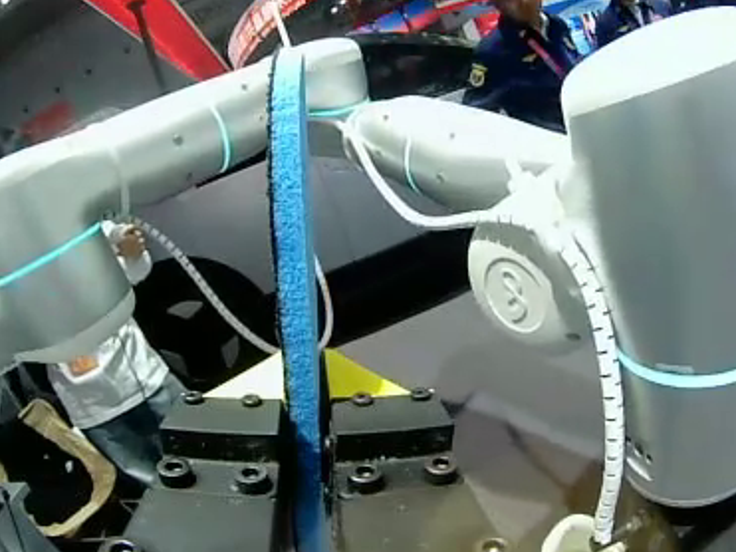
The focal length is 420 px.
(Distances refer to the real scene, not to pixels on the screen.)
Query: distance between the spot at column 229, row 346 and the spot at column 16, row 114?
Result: About 554.1 cm
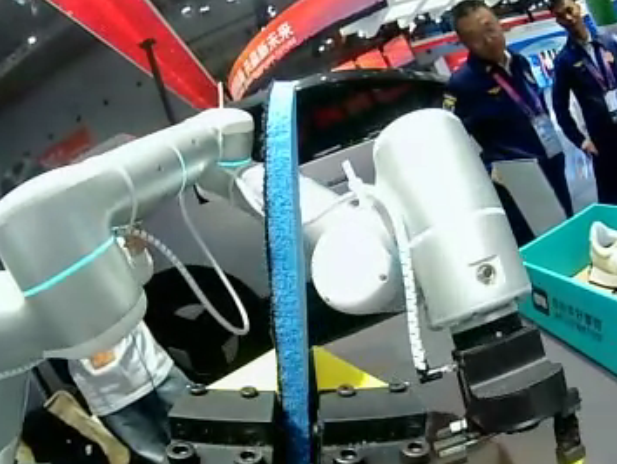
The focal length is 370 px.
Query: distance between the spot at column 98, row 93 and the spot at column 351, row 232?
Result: About 650.7 cm
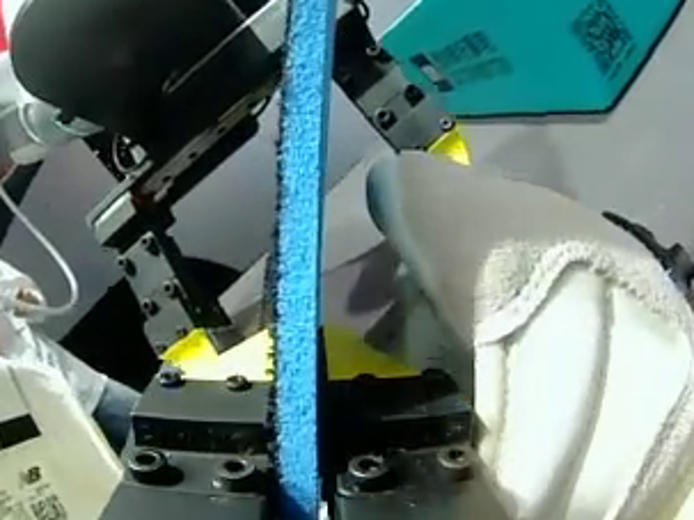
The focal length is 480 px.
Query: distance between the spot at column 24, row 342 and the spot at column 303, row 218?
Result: About 143.6 cm
